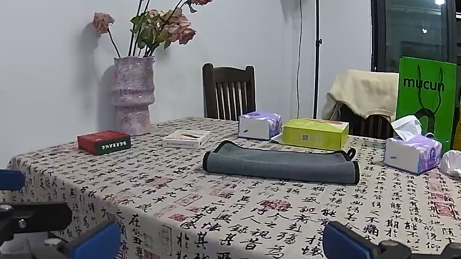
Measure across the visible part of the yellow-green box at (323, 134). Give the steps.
Physical size ≈ 17.8 cm
Endpoints: (283, 130), (347, 137)
Size in pixels = √((347 - 283)² + (137 - 130)²) = 64 px
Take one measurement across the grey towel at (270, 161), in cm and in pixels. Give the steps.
Physical size ≈ 29.5 cm
Endpoints: (203, 157), (358, 167)
Size in pixels = √((358 - 203)² + (167 - 157)²) = 155 px
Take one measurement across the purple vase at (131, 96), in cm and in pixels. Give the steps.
Physical size ≈ 13.1 cm
Endpoints: (112, 96), (154, 96)
Size in pixels = 154 - 112 = 42 px
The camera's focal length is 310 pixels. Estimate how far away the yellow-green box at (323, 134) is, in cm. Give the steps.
Depth = focal length × physical size / size in pixels = 310 × 17.8 / 64 = 86.2 cm
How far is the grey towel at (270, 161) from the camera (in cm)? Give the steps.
Depth = focal length × physical size / size in pixels = 310 × 29.5 / 155 = 59.0 cm
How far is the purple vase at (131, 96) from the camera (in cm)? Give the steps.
Depth = focal length × physical size / size in pixels = 310 × 13.1 / 42 = 96.7 cm
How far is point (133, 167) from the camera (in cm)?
63.4
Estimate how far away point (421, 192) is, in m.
0.49
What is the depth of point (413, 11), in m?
1.91
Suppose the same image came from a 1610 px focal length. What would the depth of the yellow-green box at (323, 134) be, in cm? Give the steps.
Depth = focal length × physical size / size in pixels = 1610 × 17.8 / 64 = 447.8 cm
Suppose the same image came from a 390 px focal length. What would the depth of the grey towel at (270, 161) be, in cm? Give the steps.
Depth = focal length × physical size / size in pixels = 390 × 29.5 / 155 = 74.2 cm
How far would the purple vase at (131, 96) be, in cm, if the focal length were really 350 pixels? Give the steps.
Depth = focal length × physical size / size in pixels = 350 × 13.1 / 42 = 109.2 cm
